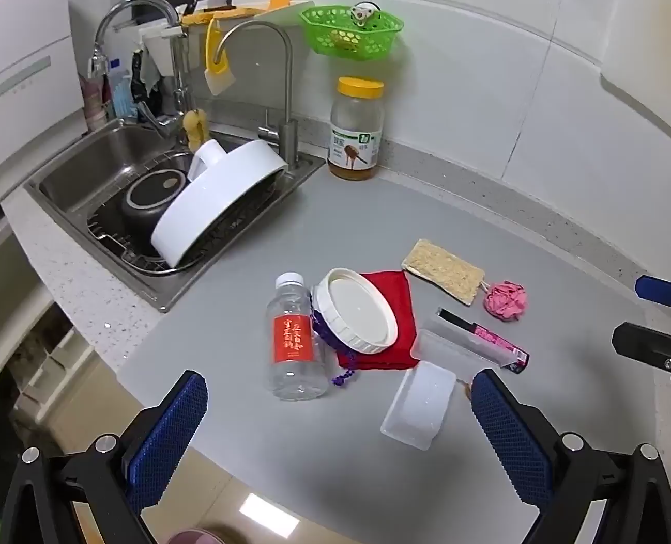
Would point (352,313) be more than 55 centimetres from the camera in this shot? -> no
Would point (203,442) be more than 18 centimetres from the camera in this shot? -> yes
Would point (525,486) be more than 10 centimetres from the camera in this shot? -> no
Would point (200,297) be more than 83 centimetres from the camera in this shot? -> no
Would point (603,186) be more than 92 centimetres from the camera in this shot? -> no
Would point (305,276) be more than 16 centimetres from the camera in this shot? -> yes
